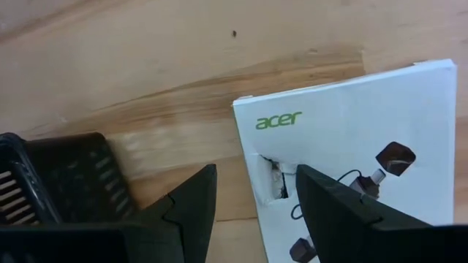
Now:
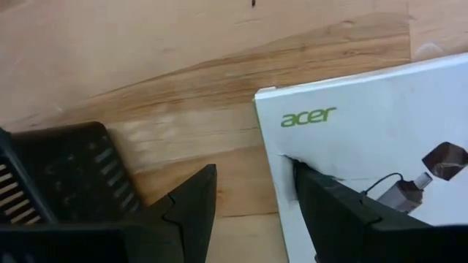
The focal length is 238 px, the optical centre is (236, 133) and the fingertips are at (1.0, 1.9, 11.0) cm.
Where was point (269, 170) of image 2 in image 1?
[247, 171]
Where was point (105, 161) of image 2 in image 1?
[104, 168]
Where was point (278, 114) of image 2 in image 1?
[253, 118]
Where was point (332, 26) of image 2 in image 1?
[299, 54]
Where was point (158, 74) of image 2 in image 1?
[155, 91]
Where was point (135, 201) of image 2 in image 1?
[129, 206]
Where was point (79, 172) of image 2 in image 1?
[78, 178]
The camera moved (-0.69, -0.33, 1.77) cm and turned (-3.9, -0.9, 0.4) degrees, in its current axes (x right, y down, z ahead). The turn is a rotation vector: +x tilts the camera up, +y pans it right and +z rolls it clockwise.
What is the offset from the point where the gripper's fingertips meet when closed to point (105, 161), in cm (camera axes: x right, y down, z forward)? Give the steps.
Same point in image 1: (104, 168)
Lens distortion: small
Without the rotation = (104, 168) rotated by (3.9, 0.9, -0.4) degrees = (110, 152)
Parallax in y = 152 − 161 = -9 px, too small to triangulate
Depth by eye ≈ 12.8 cm
Right of the camera = (x − centre x) × depth ÷ focal length = (105 − 236) × 12.8 ÷ 238 = -7.0 cm
Down from the camera = (y − centre y) × depth ÷ focal length = (161 − 133) × 12.8 ÷ 238 = 1.5 cm
Offset = (right, down, depth) − fingertips = (-7.0, 1.5, 12.8) − (1.0, 1.9, 11.0) = (-8.0, -0.4, 1.8) cm
Would closing now pinch that exact spot? no
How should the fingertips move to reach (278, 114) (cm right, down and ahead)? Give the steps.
Same point in image 1: (253, 118)
Lens distortion: small
Without the rotation = (253, 118) rotated by (3.9, 0.9, -0.4) degrees = (257, 101)
Parallax in x = 257 − 278 = -21 px
Pixels from centre = 257 − 236 = 21 px
Depth = (focal length × move right − pixels from centre × move ahead) ÷ parallax = (238 × (-0.69) − 21 × 1.77) ÷ (-21) = (-164.22 − 37.17) ÷ (-21) = -201.39 ÷ (-21) = 9.6 cm
Right of the camera = (x − centre x) × depth ÷ focal length = (278 − 236) × 9.6 ÷ 238 = 1.7 cm
Down from the camera = (y − centre y) × depth ÷ focal length = (114 − 133) × 9.6 ÷ 238 = -0.8 cm
Offset = (right, down, depth) − fingertips = (1.7, -0.8, 9.6) − (1.0, 1.9, 11.0) = (0.7, -2.7, -1.4) cm
Would closing now pinch that exact spot? no
